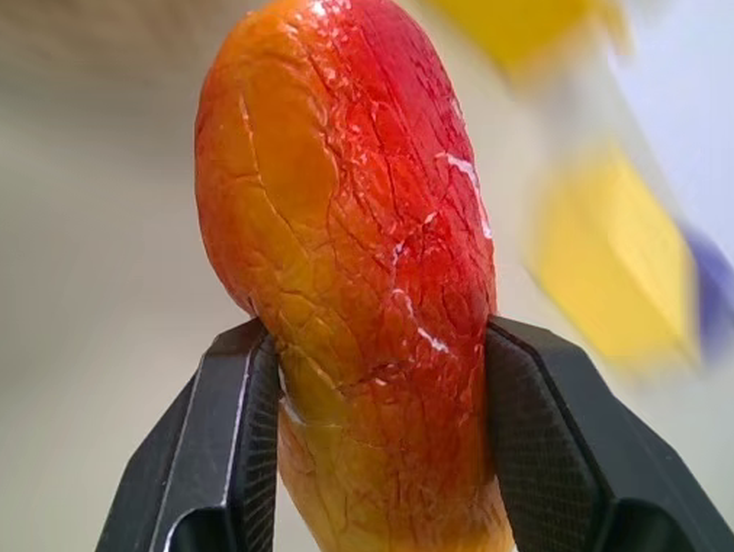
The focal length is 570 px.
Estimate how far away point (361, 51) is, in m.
0.080
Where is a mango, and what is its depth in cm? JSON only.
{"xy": [351, 297], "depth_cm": 7.7}
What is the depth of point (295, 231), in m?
0.078
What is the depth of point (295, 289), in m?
0.079
